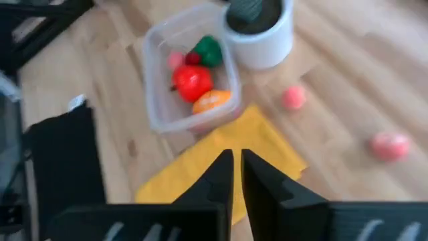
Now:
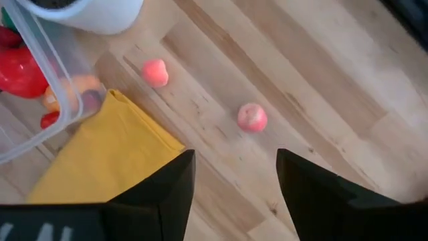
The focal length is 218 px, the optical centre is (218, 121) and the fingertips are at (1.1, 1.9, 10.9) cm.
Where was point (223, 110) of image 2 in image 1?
[352, 137]
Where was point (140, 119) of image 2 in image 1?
[270, 132]
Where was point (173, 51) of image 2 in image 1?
[310, 85]
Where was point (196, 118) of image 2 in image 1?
[323, 141]
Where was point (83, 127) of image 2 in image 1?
[216, 131]
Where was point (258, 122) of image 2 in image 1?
[401, 145]
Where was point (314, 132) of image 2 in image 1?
out of view
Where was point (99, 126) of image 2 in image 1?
[230, 132]
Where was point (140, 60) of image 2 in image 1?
[279, 89]
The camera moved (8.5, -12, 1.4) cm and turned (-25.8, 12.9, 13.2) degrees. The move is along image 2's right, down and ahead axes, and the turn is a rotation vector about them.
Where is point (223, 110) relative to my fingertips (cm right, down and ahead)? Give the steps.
Match in image 1: (352, 137)
Lens distortion: small
Corrected for the turn = (352, 137) rotated by (25.8, -12.9, -13.2) degrees = (290, 12)
Disparity in y = 12 - 110 = -98 px
Pixels from centre = 12 - 121 = -109 px
Depth = (focal length · move down - pixels from centre · move ahead) / disparity = (218 · (-12) - (-109) · 1.4) / (-98) = (-2616 - (-152.6)) / (-98) = -2463.4 / (-98) = 25.1 cm
Right of the camera = (x - centre x) · depth / focal length = (223 - 218) · 25.1 / 218 = 0.6 cm
Down from the camera = (y - centre y) · depth / focal length = (110 - 121) · 25.1 / 218 = -1.3 cm
Offset = (right, down, depth) - fingertips = (0.6, -1.3, 25.1) - (1.1, 1.9, 10.9) = (-0.5, -3.2, 14.2) cm
If I closed now, would that point be between the fingertips? no
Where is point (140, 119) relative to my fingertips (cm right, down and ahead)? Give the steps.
Match in image 1: (270, 132)
Lens distortion: small
Corrected for the turn = (270, 132) rotated by (25.8, -12.9, -13.2) degrees = (211, 23)
Disparity in y = 23 - 119 = -96 px
Pixels from centre = 23 - 121 = -98 px
Depth = (focal length · move down - pixels from centre · move ahead) / disparity = (218 · (-12) - (-98) · 1.4) / (-96) = (-2616 - (-137.2)) / (-96) = -2478.8 / (-96) = 25.8 cm
Right of the camera = (x - centre x) · depth / focal length = (140 - 218) · 25.8 / 218 = -9.2 cm
Down from the camera = (y - centre y) · depth / focal length = (119 - 121) · 25.8 / 218 = -0.2 cm
Offset = (right, down, depth) - fingertips = (-9.2, -0.2, 25.8) - (1.1, 1.9, 10.9) = (-10.3, -2.1, 14.9) cm
If I closed now, would that point be between the fingertips? no
